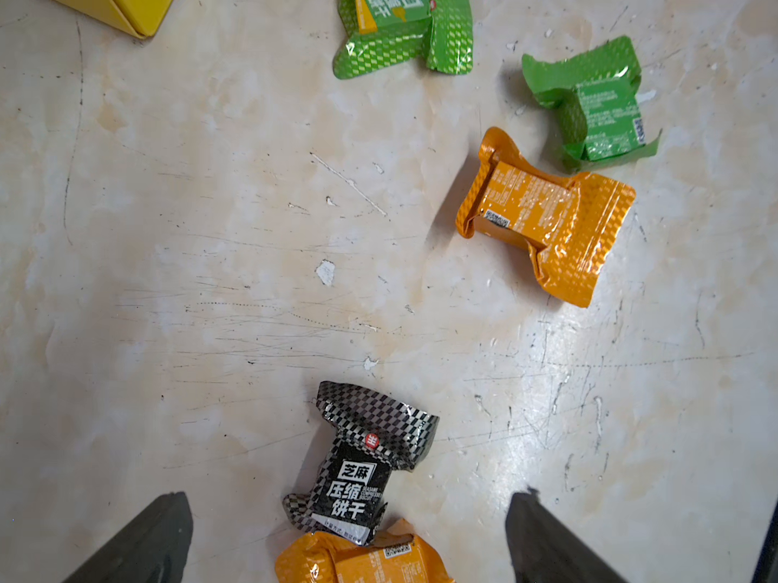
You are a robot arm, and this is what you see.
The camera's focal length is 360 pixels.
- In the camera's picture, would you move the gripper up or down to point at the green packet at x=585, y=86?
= up
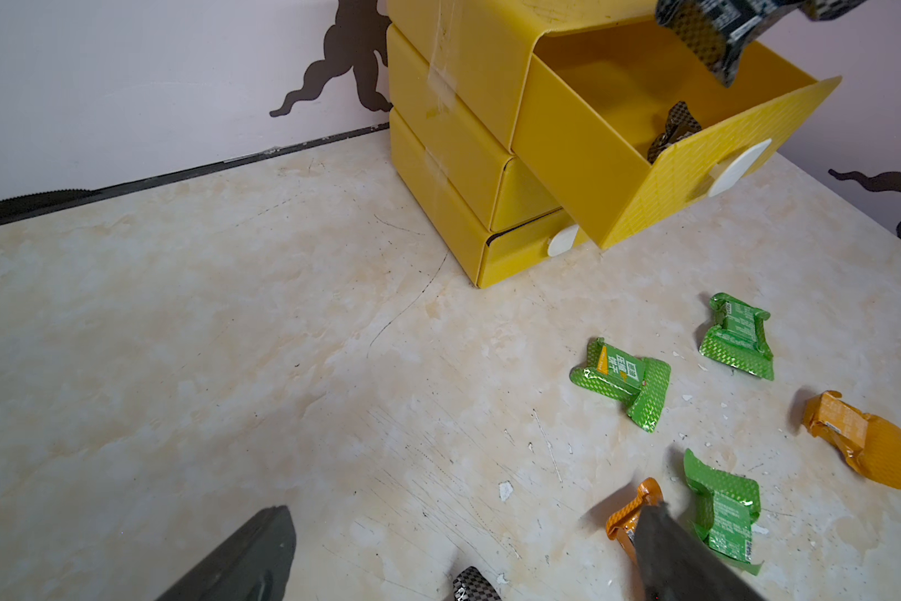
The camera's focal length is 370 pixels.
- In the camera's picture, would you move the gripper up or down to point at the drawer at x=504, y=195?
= up
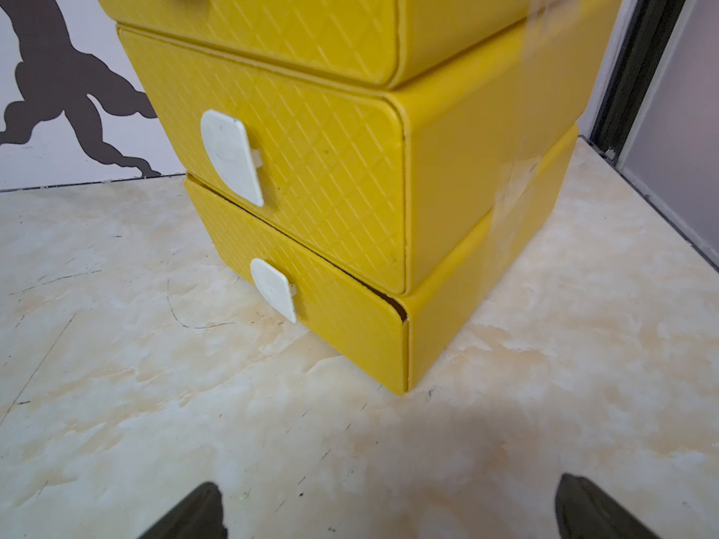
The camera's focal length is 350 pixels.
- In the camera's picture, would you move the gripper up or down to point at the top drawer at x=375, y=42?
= up
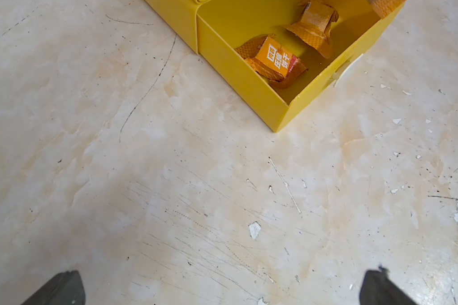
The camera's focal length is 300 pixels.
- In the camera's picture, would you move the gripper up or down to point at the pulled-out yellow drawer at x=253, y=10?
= up
